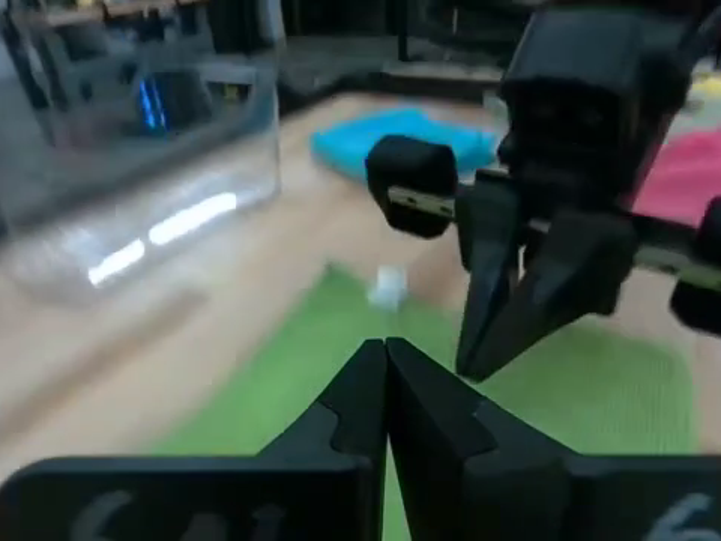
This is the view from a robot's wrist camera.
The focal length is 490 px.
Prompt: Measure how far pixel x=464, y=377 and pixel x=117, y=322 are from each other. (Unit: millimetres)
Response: 228 mm

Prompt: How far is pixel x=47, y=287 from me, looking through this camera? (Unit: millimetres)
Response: 343 mm

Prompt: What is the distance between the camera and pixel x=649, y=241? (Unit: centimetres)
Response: 19.9 cm

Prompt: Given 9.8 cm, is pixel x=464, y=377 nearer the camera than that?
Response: nope

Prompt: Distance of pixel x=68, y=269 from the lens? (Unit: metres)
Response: 0.363 m

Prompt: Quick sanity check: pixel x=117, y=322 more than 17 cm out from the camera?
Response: yep

